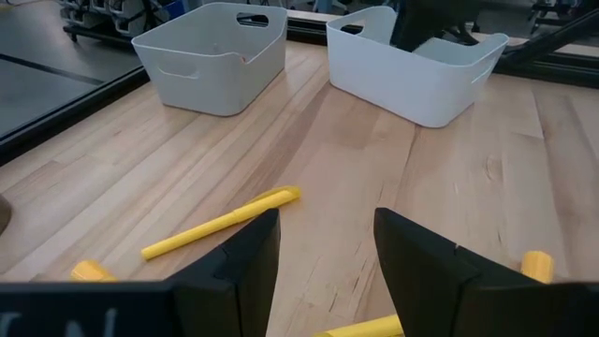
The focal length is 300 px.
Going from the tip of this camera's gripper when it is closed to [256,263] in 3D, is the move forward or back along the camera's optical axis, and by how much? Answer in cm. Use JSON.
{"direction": "back", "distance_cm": 3.7}

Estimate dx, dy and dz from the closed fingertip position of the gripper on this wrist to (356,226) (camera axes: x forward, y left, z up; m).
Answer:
(0.148, -0.036, -0.027)

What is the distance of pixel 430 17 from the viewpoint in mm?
321

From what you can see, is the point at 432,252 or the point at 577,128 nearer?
the point at 432,252

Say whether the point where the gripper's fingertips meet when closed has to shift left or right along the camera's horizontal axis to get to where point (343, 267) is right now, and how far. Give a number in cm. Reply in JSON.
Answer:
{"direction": "right", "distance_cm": 2.1}

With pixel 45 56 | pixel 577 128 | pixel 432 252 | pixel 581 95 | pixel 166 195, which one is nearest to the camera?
pixel 432 252

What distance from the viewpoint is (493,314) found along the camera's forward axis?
0.163ft

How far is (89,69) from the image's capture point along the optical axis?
8.366 ft

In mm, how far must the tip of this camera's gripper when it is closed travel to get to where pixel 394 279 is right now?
30

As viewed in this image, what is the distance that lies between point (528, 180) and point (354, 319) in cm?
23.1

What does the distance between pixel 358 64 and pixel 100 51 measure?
3331 millimetres

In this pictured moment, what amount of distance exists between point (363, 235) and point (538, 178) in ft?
0.644

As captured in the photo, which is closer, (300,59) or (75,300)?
(75,300)

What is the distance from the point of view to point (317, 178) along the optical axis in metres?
0.300

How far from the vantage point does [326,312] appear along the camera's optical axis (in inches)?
8.04

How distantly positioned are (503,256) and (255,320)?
0.234 meters

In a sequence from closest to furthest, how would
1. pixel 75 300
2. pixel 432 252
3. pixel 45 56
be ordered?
pixel 75 300
pixel 432 252
pixel 45 56

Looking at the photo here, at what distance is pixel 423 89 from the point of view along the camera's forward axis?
333 millimetres

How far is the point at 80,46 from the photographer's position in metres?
2.931

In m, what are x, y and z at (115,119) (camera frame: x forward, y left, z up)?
(0.384, 0.238, 0.067)

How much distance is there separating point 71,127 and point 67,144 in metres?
0.036

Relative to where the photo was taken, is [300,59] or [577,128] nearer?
[577,128]

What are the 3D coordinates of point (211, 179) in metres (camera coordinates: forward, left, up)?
(0.300, 0.090, -0.008)

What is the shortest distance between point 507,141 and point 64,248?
0.449m

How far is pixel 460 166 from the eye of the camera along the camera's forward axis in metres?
0.313

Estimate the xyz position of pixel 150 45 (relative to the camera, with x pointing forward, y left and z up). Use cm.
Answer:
(38.1, 19.2, 16.0)

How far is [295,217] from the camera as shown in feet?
0.867
